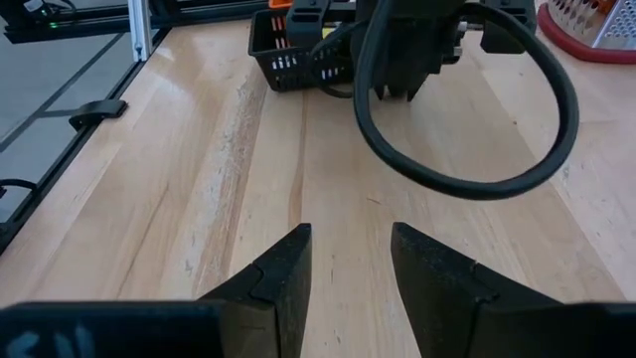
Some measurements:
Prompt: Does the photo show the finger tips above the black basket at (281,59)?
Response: No.

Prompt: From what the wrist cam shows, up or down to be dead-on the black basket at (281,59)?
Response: Up.

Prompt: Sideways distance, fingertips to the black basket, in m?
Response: Left: 0.048 m.

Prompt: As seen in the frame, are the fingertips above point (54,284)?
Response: Yes.

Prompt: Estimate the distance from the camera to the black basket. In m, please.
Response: 0.315 m.

